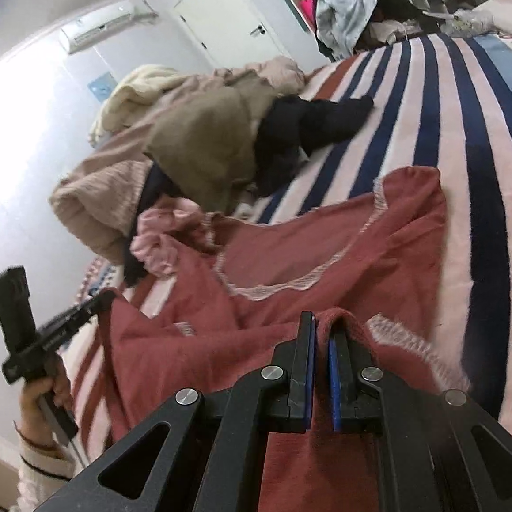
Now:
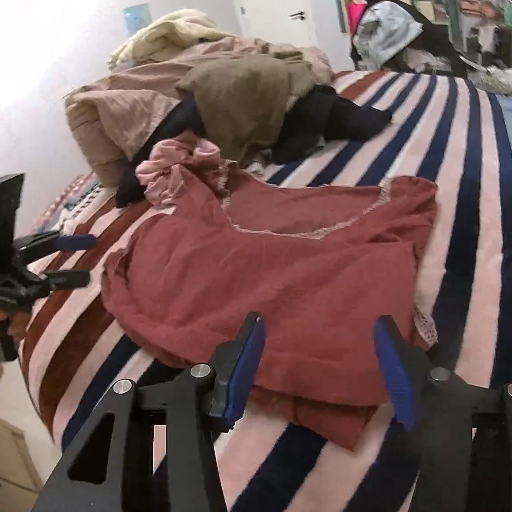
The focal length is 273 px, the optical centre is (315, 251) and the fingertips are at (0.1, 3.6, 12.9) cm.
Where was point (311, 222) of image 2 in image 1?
[305, 261]
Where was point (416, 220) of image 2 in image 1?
[422, 225]
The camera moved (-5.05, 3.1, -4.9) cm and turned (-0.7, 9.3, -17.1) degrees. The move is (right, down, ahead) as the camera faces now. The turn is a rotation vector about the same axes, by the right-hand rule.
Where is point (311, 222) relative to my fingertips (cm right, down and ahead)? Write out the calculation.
Match in image 1: (305, 261)
Lens distortion: small
Corrected for the turn = (305, 261) rotated by (0.7, -9.3, 17.1) degrees = (259, 248)
Shift in x = 259 - 311 = -52 px
Pixels from centre = 259 - 315 = -56 px
Depth = (focal length * move right - pixels from centre * move ahead) / shift = (273 * (-5.05) - (-56) * (-4.9)) / (-52) = (-1378.65 - 274.4) / (-52) = -1653.05 / (-52) = 31.8 cm
Right of the camera = (x - centre x) * depth / focal length = (311 - 315) * 31.8 / 273 = -0.5 cm
Down from the camera = (y - centre y) * depth / focal length = (222 - 251) * 31.8 / 273 = -3.4 cm
Offset = (right, down, depth) - fingertips = (-0.5, -3.4, 31.8) - (0.1, 3.6, 12.9) = (-0.6, -7.0, 18.9) cm
Would the fingertips close on that exact spot? no
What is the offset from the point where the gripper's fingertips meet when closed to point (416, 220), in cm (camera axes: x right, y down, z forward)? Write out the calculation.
Match in image 1: (422, 225)
Lens distortion: small
Corrected for the turn = (422, 225) rotated by (0.7, -9.3, 17.1) degrees = (377, 248)
Shift in x = 377 - 416 = -39 px
Pixels from centre = 377 - 315 = 62 px
Depth = (focal length * move right - pixels from centre * move ahead) / shift = (273 * (-5.05) - 62 * (-4.9)) / (-39) = (-1378.65 - (-303.8)) / (-39) = -1074.85 / (-39) = 27.6 cm
Right of the camera ~ 10.8 cm
Down from the camera ~ -3.3 cm
Offset = (right, down, depth) - fingertips = (10.8, -3.3, 27.6) - (0.1, 3.6, 12.9) = (10.7, -6.9, 14.7) cm
Would the fingertips close on that exact spot? no
